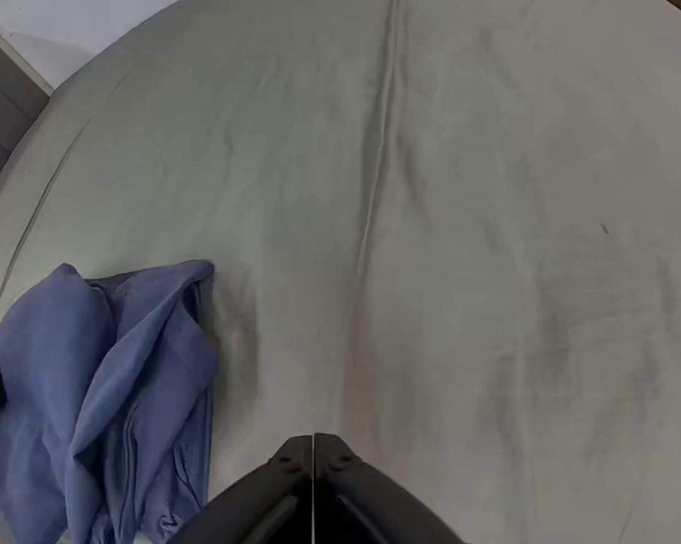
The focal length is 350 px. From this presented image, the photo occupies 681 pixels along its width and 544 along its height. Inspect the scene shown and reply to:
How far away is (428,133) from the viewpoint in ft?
0.713

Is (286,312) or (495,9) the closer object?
(286,312)

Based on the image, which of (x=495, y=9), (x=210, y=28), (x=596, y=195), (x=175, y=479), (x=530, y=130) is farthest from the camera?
(x=210, y=28)

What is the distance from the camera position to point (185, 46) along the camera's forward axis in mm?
458

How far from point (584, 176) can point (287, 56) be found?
296 mm

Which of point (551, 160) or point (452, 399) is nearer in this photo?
point (452, 399)

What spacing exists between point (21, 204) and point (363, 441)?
0.635 m

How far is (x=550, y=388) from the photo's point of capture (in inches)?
5.17

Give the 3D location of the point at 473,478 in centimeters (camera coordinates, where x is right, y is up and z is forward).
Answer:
(5.7, -8.4, 12.4)

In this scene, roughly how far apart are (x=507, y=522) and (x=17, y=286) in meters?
0.502

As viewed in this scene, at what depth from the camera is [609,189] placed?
16.4 cm

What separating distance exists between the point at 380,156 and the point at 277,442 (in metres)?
0.176

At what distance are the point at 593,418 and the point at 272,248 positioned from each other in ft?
0.621

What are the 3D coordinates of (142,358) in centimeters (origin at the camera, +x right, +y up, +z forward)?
(-10.2, -4.4, 15.9)

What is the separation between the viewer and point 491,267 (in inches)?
6.50

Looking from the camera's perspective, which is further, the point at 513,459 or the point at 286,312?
the point at 286,312

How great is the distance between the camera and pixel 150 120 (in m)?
0.353

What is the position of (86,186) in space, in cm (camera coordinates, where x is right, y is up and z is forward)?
(-29.4, 10.6, 33.7)

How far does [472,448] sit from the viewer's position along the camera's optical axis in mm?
130

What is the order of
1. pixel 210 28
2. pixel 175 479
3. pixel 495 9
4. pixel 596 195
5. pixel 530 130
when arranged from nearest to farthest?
pixel 175 479 → pixel 596 195 → pixel 530 130 → pixel 495 9 → pixel 210 28

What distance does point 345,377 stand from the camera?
161 mm

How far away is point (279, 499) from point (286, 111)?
0.275 metres

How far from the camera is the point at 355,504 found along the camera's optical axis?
6.7cm
